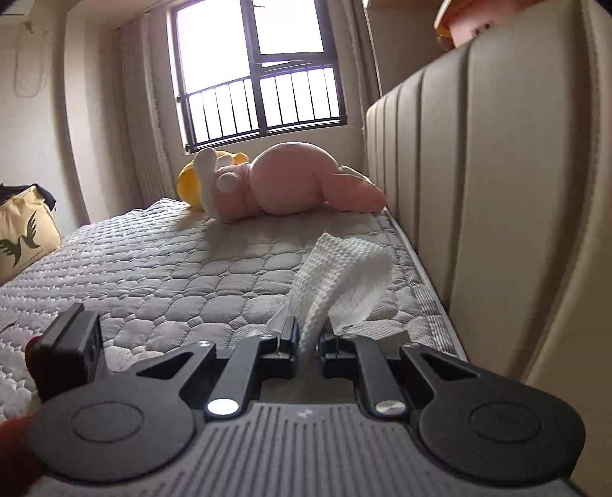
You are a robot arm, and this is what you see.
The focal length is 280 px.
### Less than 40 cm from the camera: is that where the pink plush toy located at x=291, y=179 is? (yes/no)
No

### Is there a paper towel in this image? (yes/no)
Yes

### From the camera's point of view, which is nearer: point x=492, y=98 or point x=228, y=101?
Point x=492, y=98

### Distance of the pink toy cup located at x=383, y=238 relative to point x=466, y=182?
Not in view

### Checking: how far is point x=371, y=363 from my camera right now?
7.5 cm

